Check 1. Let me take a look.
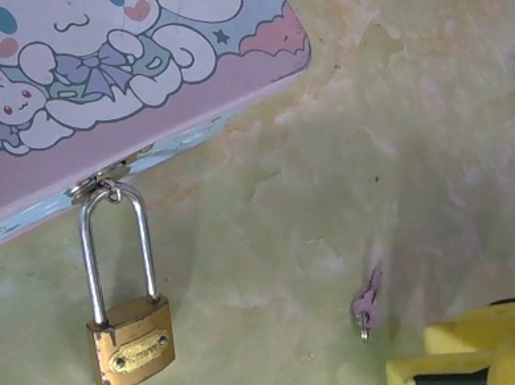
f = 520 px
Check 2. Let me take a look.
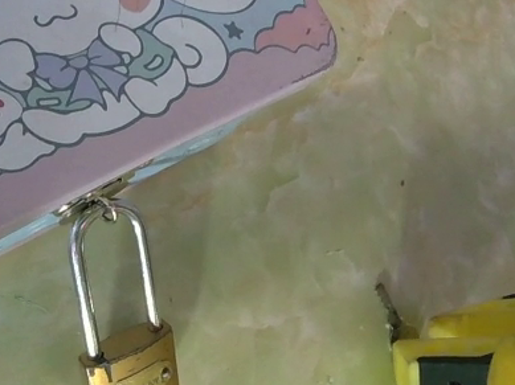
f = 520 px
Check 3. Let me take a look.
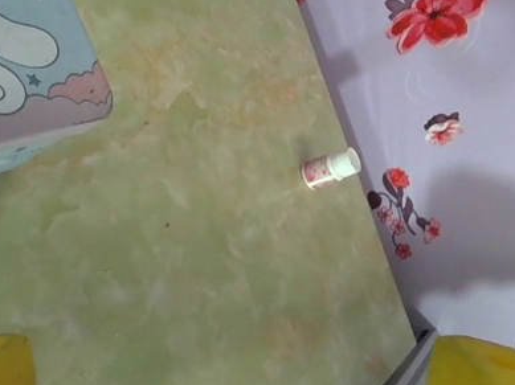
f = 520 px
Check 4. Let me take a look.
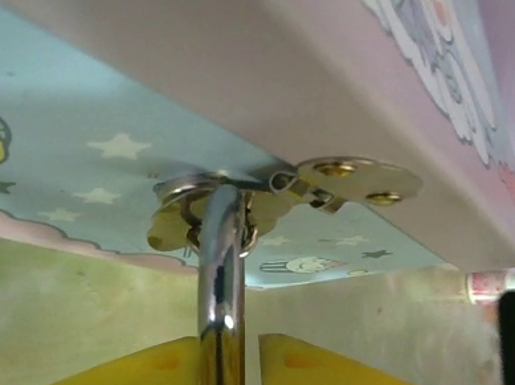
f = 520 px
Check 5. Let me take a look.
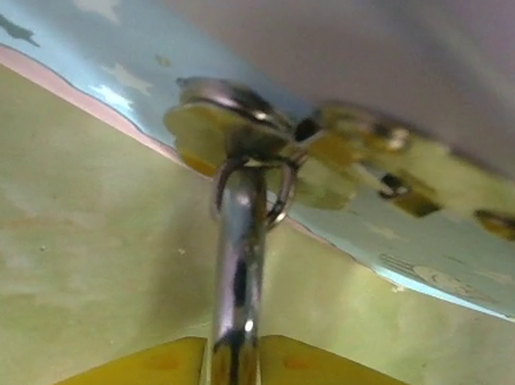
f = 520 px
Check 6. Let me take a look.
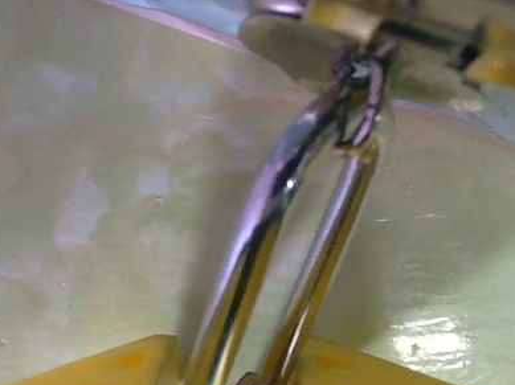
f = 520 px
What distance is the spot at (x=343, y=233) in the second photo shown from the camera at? 24.7 cm
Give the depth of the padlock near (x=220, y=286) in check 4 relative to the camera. 6.5 cm
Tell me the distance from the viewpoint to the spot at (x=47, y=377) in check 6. 7.3 cm
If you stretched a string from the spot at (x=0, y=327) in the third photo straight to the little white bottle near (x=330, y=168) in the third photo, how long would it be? 33.5 cm
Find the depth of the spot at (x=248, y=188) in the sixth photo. 9.1 cm
